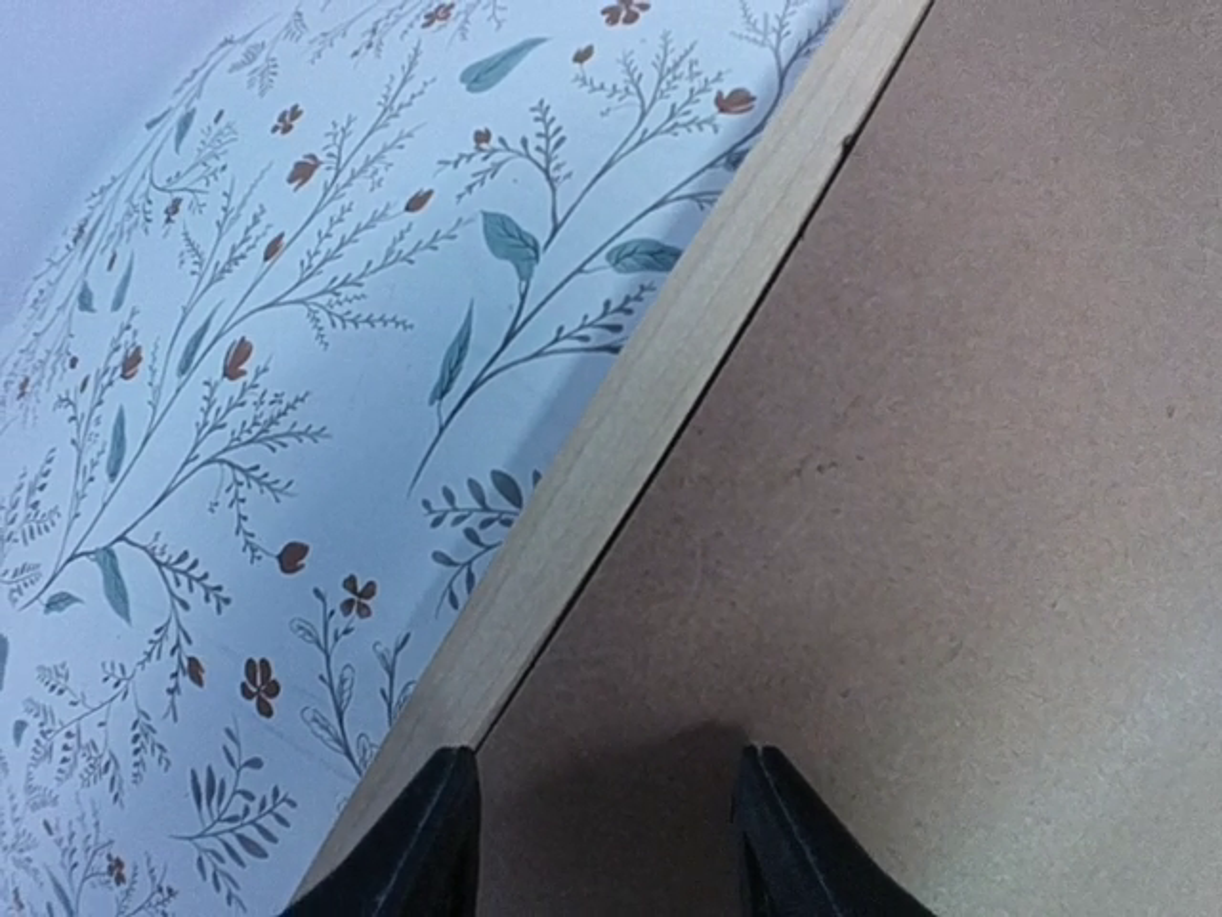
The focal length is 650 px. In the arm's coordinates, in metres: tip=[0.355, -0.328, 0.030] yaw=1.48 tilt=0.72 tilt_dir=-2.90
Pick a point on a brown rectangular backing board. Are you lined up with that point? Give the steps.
Brown rectangular backing board: pixel (919, 554)
Where the gripper would land if lowered straight down: (628, 760)
Offset right in the image ~ 0.050 m
Offset up in the image ~ 0.034 m
Image right, in the arm's axes = (cos(yaw), sin(yaw)) = (cos(1.48), sin(1.48)) = (0.091, 0.996)
Image up, in the arm's axes = (-sin(yaw), cos(yaw)) = (-0.996, 0.091)
Move = offset right * image right + offset up * image up = 0.050 * (0.091, 0.996) + 0.034 * (-0.996, 0.091) = (-0.029, 0.053) m
Goal = tip + move = (0.355, -0.328) + (-0.029, 0.053) = (0.326, -0.275) m
Distance to move = sqrt((-0.029)**2 + 0.053**2) = 0.060 m
Lined up (within 0.02 m)? 0.060 >= 0.02, so no
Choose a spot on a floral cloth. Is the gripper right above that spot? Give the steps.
Floral cloth: pixel (308, 352)
Where the gripper would land if lowered straight down: (628, 760)
Offset right in the image ~ -0.105 m
Offset up in the image ~ 0.098 m
Image right, in the arm's axes = (cos(yaw), sin(yaw)) = (cos(1.48), sin(1.48)) = (0.091, 0.996)
Image up, in the arm's axes = (-sin(yaw), cos(yaw)) = (-0.996, 0.091)
Move = offset right * image right + offset up * image up = -0.105 * (0.091, 0.996) + 0.098 * (-0.996, 0.091) = (-0.107, -0.096) m
Goal = tip + move = (0.355, -0.328) + (-0.107, -0.096) = (0.248, -0.424) m
Distance to move = sqrt((-0.107)**2 + (-0.096)**2) = 0.144 m
Lined up (within 0.02 m)? 0.144 >= 0.02, so no
